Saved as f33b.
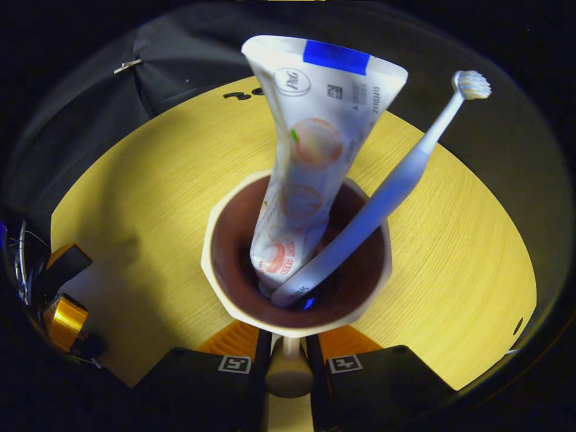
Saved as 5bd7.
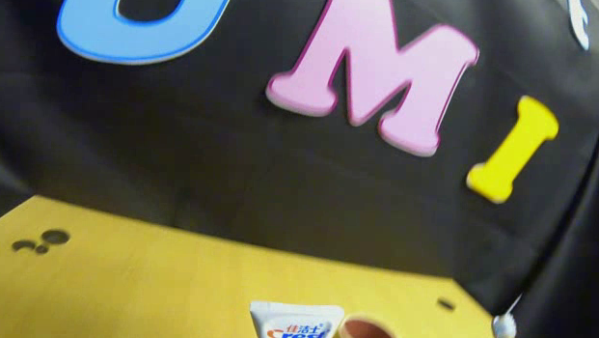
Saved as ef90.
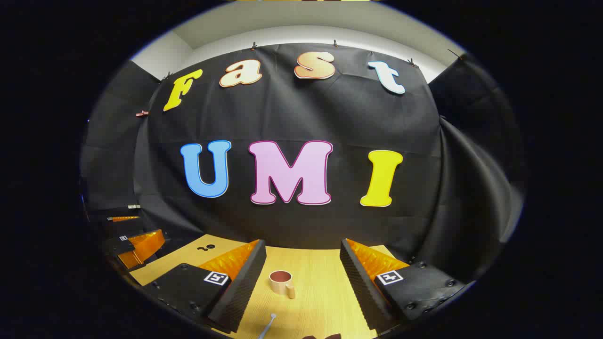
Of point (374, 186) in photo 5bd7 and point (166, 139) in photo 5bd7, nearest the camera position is point (166, 139) in photo 5bd7.
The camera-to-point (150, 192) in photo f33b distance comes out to 22 cm.
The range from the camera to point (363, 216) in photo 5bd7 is 63 cm.
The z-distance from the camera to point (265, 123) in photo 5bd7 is 50 cm.
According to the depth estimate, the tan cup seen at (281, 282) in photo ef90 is 35 cm from the camera.
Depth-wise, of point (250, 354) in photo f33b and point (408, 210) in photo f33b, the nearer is point (250, 354) in photo f33b.
